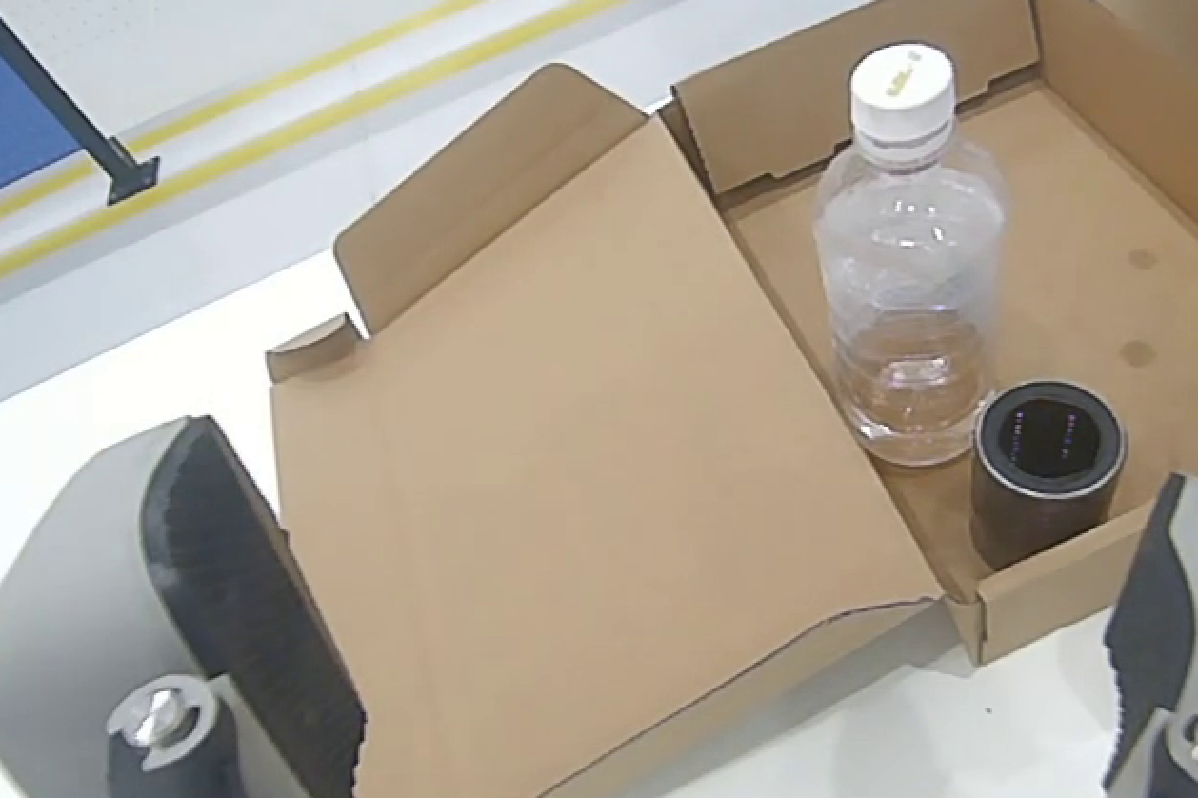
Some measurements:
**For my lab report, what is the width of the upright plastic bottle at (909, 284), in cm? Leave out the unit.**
6.2

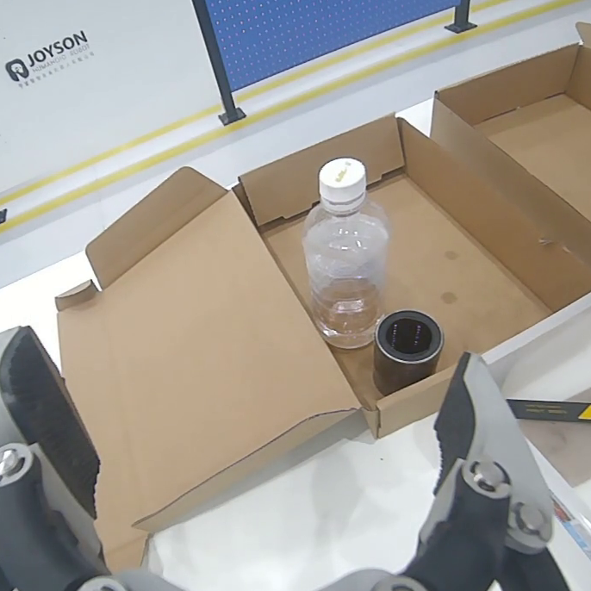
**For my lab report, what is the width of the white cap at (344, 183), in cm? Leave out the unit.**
2.9

